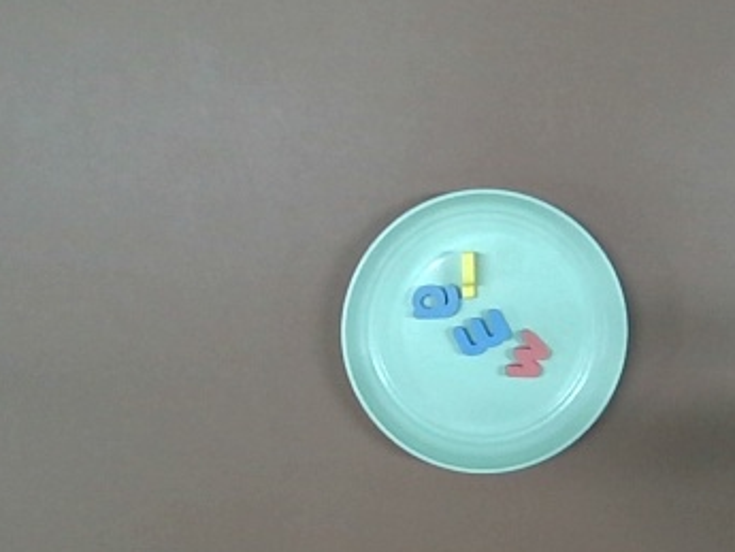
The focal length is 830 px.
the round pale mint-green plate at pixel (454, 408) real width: 19.9 cm.
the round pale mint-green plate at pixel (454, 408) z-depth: 60.0 cm.
